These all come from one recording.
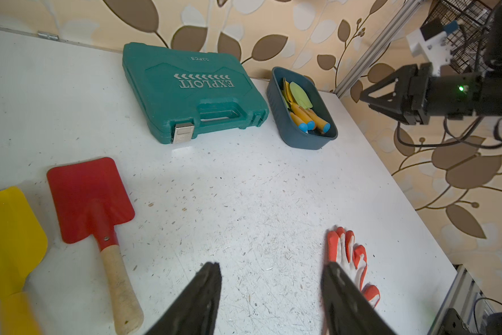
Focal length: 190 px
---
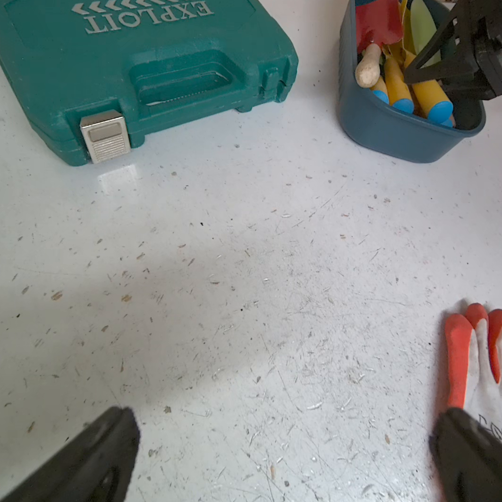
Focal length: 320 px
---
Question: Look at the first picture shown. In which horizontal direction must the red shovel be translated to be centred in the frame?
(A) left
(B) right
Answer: B

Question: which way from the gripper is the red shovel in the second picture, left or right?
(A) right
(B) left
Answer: A

